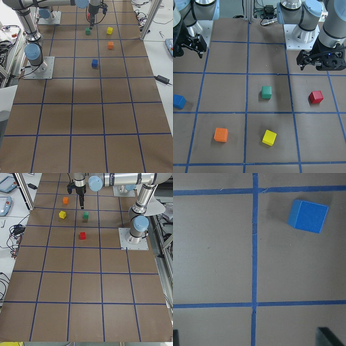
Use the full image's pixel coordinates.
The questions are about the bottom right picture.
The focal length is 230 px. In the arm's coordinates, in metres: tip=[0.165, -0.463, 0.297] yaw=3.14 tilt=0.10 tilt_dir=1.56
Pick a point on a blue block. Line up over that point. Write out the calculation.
Blue block: at (308, 216)
Where the gripper would land: (235, 250)
Offset right in the picture ≈ 0.126 m
Offset up in the picture ≈ 0.067 m
Picture right, in the arm's axes = (cos(yaw), sin(yaw)) = (cos(3.14), sin(3.14)) = (-1.000, 0.002)
Picture up, in the arm's axes = (-sin(yaw), cos(yaw)) = (-0.002, -1.000)
Move = offset right × picture right + offset up × picture up = 0.126 × (-1.000, 0.002) + 0.067 × (-0.002, -1.000) = (-0.126, -0.067) m
Target = tip + move = (0.165, -0.463) + (-0.126, -0.067) = (0.039, -0.530) m
Length of the move = √((-0.126)² + (-0.067)²) = 0.143 m
Already lined up (within 0.02 m)? 0.143 ≥ 0.02, so no
